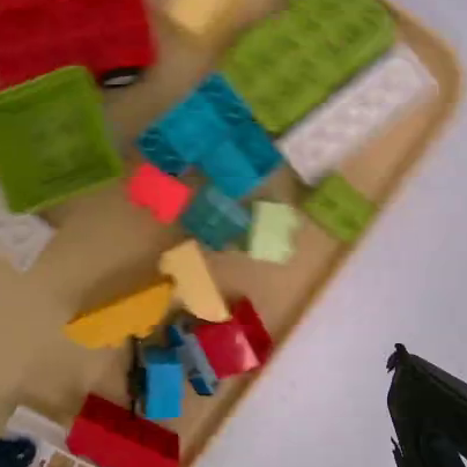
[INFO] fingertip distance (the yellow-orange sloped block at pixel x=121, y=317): 6.2in
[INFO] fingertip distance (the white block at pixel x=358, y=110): 8.6in
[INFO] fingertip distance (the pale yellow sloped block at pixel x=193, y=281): 6.0in
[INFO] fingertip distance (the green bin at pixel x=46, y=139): 7.0in
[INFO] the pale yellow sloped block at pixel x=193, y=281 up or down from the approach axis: down
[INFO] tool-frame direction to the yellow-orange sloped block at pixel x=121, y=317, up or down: down
